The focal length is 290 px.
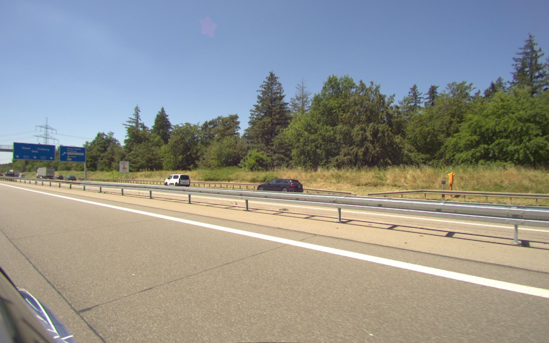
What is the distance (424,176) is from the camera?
2696cm

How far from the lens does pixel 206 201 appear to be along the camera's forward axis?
1556 cm

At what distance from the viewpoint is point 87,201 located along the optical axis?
15216mm

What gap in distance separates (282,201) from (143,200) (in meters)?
10.2

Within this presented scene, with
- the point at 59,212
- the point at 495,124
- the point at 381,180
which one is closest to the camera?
the point at 59,212

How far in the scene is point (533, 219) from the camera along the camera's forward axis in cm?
537

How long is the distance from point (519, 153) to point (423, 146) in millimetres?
12218

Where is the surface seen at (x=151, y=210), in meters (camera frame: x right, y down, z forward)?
(-4.71, 1.54, 11.34)

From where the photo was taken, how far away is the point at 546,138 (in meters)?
28.2

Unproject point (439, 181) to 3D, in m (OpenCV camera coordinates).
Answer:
(15.05, 0.90, 25.41)

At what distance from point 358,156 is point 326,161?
503cm

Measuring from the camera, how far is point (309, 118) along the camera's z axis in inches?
2001

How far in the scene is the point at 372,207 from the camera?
24.4 feet

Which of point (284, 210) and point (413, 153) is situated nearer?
point (284, 210)

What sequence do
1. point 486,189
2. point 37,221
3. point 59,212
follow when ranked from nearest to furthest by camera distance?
point 37,221, point 59,212, point 486,189

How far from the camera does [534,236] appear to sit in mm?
6637

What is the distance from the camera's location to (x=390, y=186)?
27271 mm

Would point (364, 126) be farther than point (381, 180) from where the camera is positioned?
Yes

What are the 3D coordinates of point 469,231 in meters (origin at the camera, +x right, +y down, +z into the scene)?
(5.01, 1.49, 7.16)

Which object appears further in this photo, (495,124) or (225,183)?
(225,183)

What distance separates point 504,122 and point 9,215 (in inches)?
1609

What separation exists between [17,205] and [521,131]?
44.0 meters

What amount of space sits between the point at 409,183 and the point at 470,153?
1146cm
